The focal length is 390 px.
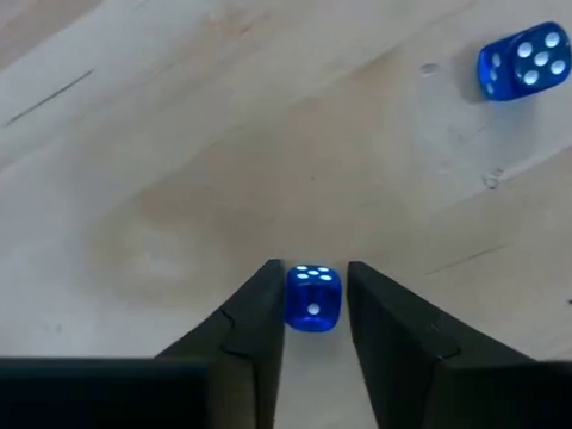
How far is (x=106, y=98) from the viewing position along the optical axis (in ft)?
0.29

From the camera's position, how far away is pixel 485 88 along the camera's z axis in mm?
88

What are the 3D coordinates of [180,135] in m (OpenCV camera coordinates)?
(-0.025, -0.019, 0.091)

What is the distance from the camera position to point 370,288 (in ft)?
0.28

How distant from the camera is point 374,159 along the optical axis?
0.304ft

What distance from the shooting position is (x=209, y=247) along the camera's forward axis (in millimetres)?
98

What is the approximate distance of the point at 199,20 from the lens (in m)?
0.09

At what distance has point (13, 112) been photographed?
90mm

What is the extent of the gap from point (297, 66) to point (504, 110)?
49 mm

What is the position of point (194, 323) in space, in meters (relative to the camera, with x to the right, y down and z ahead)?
(-0.025, 0.029, 0.103)

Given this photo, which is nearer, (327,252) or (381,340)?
(381,340)

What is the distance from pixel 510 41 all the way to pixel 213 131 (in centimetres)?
6.9

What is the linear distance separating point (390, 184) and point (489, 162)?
24mm

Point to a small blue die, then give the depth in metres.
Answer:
(311, 297), 0.096 metres

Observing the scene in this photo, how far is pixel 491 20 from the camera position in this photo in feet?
0.28

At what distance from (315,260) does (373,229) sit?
1.7 centimetres

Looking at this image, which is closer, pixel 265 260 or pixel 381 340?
pixel 381 340
